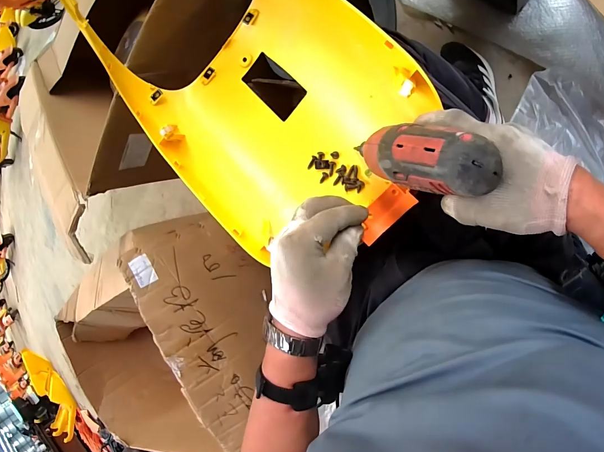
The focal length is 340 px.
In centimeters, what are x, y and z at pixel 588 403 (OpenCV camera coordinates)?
(13.9, 8.8, 10.8)

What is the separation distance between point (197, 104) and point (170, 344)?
0.411 metres

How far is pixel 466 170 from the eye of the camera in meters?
0.192

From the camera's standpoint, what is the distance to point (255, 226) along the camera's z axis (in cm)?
37.9

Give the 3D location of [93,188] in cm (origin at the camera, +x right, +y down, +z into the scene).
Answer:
(-43.6, -8.7, 61.1)

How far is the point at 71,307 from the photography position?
1.019 meters

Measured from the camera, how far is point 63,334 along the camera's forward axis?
99.4 centimetres

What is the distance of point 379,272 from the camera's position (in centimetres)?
39.7

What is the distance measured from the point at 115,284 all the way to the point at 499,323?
2.908ft

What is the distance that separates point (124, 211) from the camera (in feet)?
4.662

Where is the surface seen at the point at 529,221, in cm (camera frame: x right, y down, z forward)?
(16.4, -0.7, 21.0)

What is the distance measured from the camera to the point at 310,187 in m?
0.398

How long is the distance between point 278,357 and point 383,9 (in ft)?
1.729

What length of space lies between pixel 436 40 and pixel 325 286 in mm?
706

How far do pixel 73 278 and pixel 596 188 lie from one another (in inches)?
101.46

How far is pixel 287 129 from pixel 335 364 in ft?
0.917

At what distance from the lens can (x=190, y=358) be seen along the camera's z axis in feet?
1.935

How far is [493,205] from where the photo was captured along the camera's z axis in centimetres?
22.4
